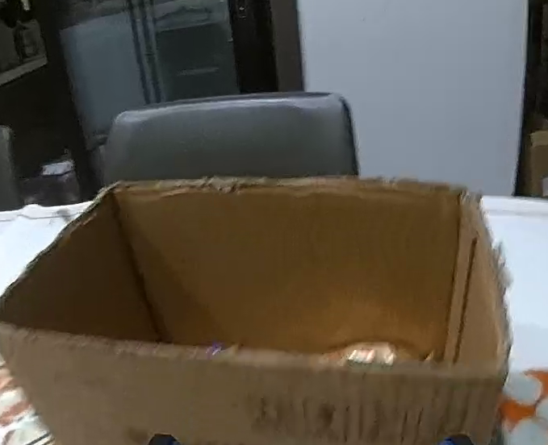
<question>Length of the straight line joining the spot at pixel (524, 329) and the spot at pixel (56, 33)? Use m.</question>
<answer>The direct distance between the spot at pixel (524, 329) and the spot at pixel (56, 33) works out to 1.627m.</answer>
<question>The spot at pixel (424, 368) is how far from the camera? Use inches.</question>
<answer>The spot at pixel (424, 368) is at a depth of 6.0in.</answer>
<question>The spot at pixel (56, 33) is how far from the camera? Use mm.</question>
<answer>The distance between the lens and the spot at pixel (56, 33) is 1478mm.</answer>
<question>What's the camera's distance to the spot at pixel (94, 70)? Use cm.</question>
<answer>The spot at pixel (94, 70) has a depth from the camera of 153.5cm.</answer>
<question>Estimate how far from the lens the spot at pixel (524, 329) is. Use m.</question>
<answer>Measured from the camera, the spot at pixel (524, 329) is 0.368m away.</answer>
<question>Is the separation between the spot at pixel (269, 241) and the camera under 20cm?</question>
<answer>no</answer>
